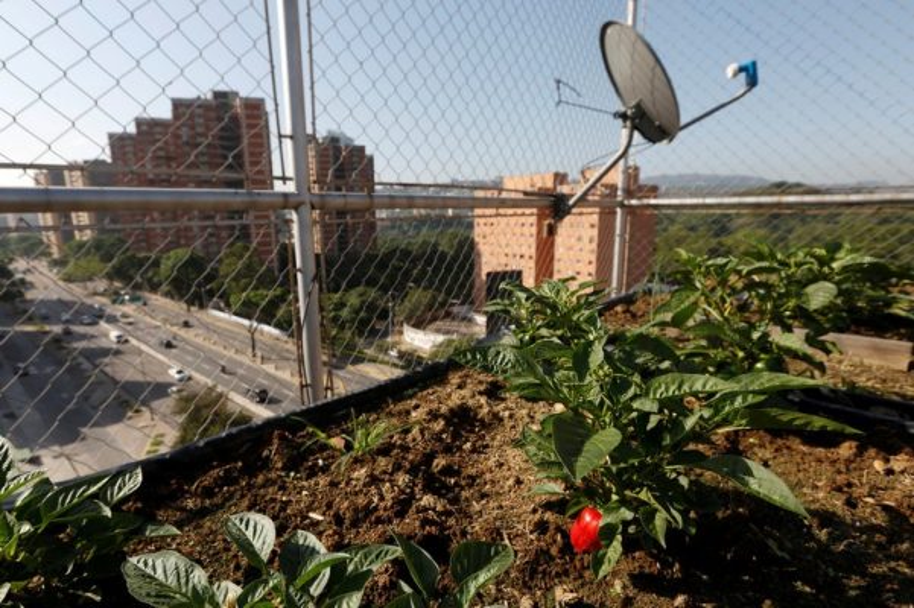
Q1. Distance from camera: which is greater, the satellite dish seen at 644,98 or the spot at 742,336?
A1. The satellite dish seen at 644,98

Q2. What depth would a depth sensor at the camera report for the shrub seen at 633,418? In centimetres, please.
A2. 64.1 cm

Q3. How far into the scene is the green leaf seen at 785,421, counting from the camera? In centimetres, please.
A3. 59.0 cm

Q4. how far between the green plant sprout seen at 358,438 and the satellite dish seen at 644,98
In centimetres, please.
A4. 135.6 cm

Q5. Please report the distance between the lens and the green plant sprout seen at 358,438. In centimetres, please.
A5. 82.0 cm

Q6. Is the distance from the camera to the spot at 887,201 greater than the distance to the spot at 11,196?
A6. Yes

